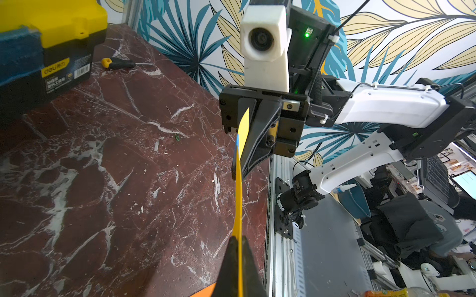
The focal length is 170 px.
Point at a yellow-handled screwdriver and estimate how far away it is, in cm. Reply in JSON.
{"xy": [111, 63], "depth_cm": 43.4}
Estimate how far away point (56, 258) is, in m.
0.224
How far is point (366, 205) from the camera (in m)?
0.874
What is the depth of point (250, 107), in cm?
17.3
